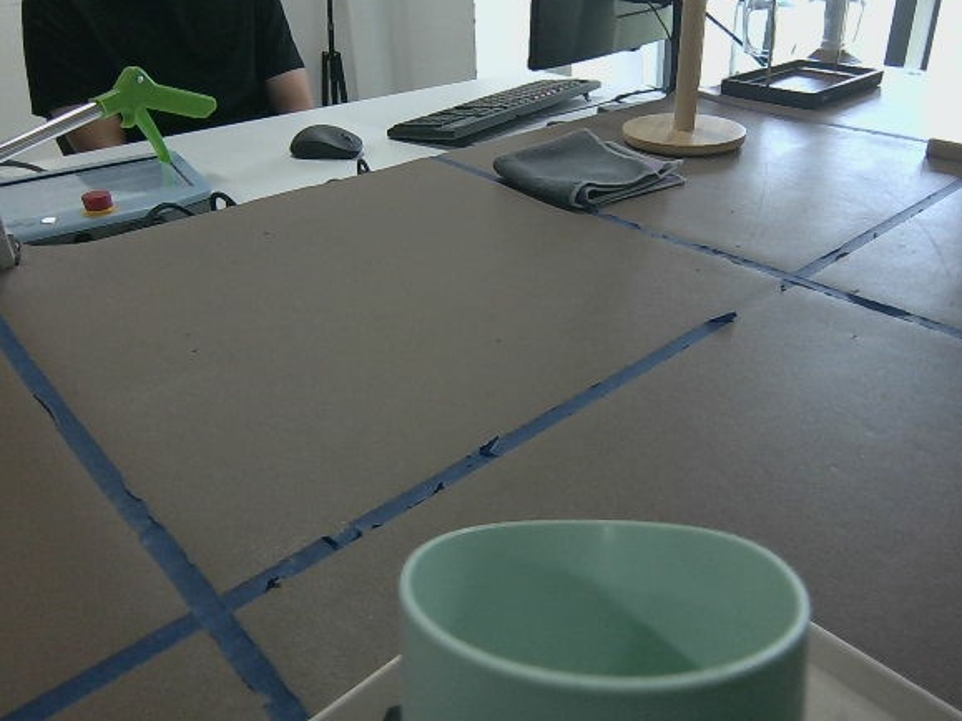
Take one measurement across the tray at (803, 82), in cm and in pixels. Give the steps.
True size: about 17.4 cm
Opposite edges: (734, 76), (868, 90)
Size in the image = sqrt((868 - 734)^2 + (90 - 76)^2) = 135 px
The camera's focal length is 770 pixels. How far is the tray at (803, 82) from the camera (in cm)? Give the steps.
Distance = focal length * true size / size in the image = 770 * 17.4 / 135 = 99.2 cm
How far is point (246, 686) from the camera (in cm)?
24.6
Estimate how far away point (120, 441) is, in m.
0.362
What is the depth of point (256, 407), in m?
0.385
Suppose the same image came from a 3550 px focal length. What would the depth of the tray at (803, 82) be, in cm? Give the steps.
Distance = focal length * true size / size in the image = 3550 * 17.4 / 135 = 457.6 cm
